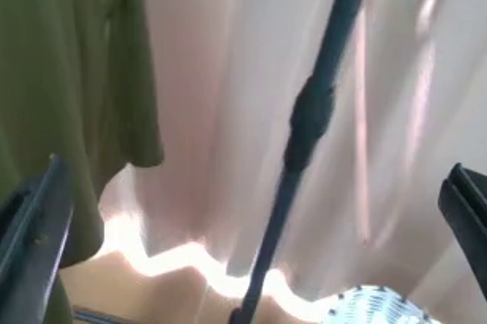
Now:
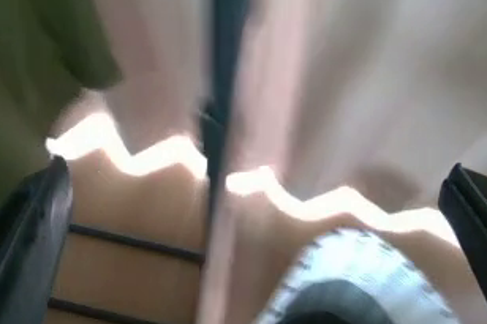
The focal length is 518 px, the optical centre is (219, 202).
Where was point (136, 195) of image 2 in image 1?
[150, 294]
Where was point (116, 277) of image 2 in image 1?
out of view
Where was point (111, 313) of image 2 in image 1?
out of view
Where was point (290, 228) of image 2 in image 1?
out of view
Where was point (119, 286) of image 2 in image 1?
out of view
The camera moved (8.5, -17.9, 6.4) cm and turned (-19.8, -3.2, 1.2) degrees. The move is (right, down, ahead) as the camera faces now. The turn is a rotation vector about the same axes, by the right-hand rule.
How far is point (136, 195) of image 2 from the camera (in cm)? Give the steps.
Same point in image 1: (150, 294)
Lens distortion: small
Without the rotation = (150, 294) rotated by (19.8, 3.2, -1.2) degrees = (180, 114)
Parallax in y = 114 - 195 = -81 px
Pixels from centre = 114 - 202 = -88 px
Depth = (focal length × move down - pixels from centre × move ahead) / parallax = (518 × (-17.9) - (-88) × 6.4) / (-81) = (-9272.2 - (-563.2)) / (-81) = -8709 / (-81) = 107.5 cm
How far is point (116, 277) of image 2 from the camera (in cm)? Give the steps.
Same point in image 1: out of view, so can't triangulate
Depth by eye ≈ 101.9 cm
